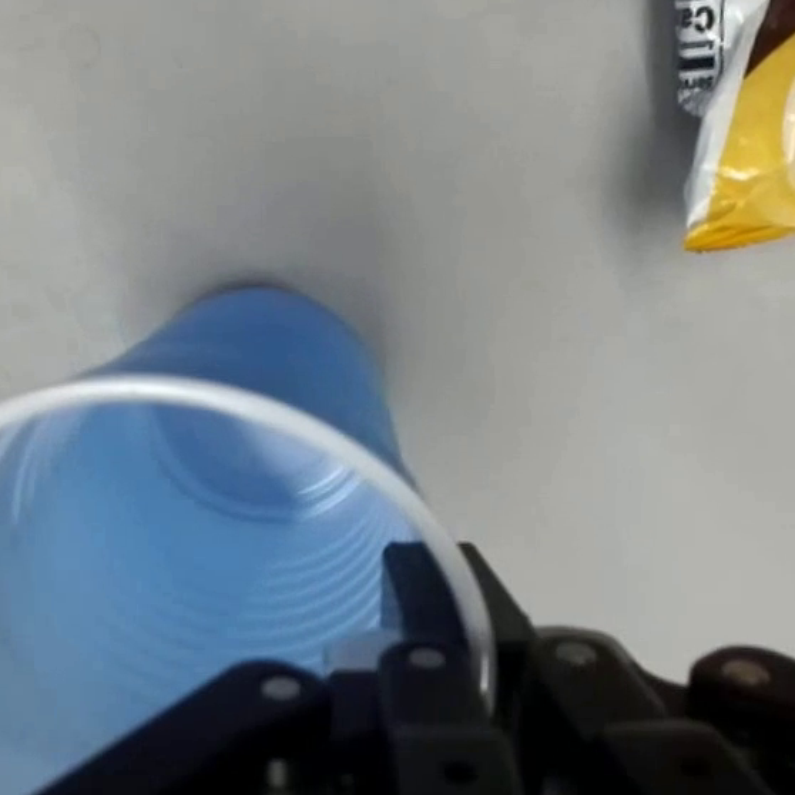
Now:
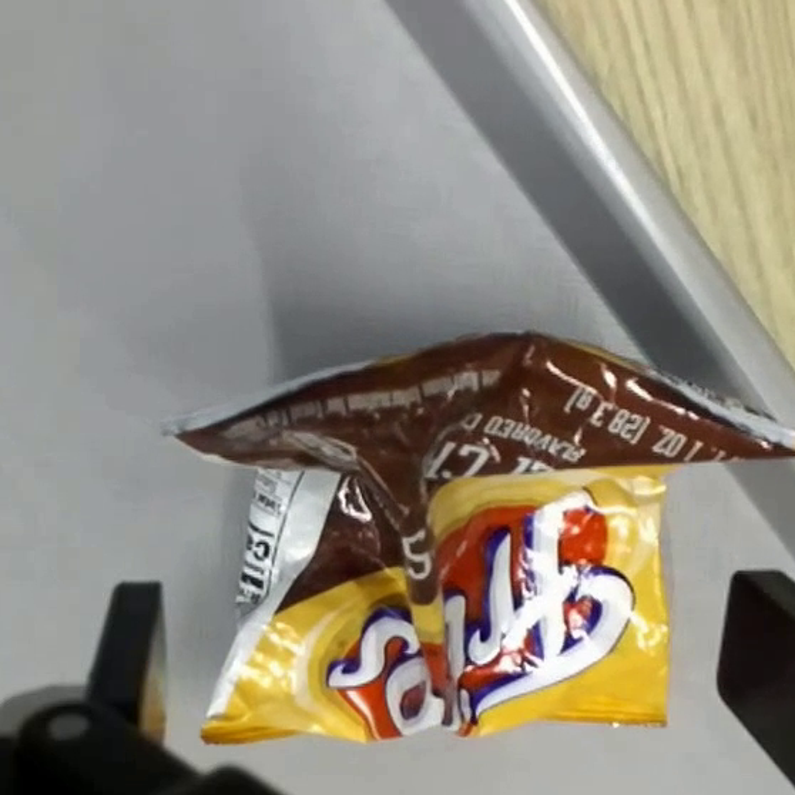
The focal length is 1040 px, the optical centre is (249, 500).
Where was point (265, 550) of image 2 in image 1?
[709, 17]
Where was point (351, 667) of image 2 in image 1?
out of view
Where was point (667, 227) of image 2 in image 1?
out of view
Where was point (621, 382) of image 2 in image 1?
out of view
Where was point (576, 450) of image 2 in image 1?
out of view
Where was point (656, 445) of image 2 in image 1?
out of view
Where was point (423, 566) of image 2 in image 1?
out of view
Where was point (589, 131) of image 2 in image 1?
out of view
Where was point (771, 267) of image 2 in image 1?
out of view
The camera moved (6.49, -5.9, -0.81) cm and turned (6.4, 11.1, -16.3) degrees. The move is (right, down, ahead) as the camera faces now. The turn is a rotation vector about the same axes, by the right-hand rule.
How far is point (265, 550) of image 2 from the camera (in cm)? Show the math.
In image 1: (709, 17)
Lens distortion: small
Corrected for the turn = (709, 17) rotated by (-6.4, -11.1, 16.3) degrees = (562, 283)
Disparity in x = 562 − 265 = 297 px
Pixels from centre = 562 − 249 = 313 px
Depth = (focal length × move right − pixels from centre × move ahead) / disparity = (1040 × 6.49 − 313 × (-0.81)) / 297 = (6749.6 − (-253.53)) / 297 = 7003.13 / 297 = 23.6 cm
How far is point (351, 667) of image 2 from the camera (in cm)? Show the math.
In image 1: out of view, so can't triangulate
Depth by eye ≈ 23.6 cm
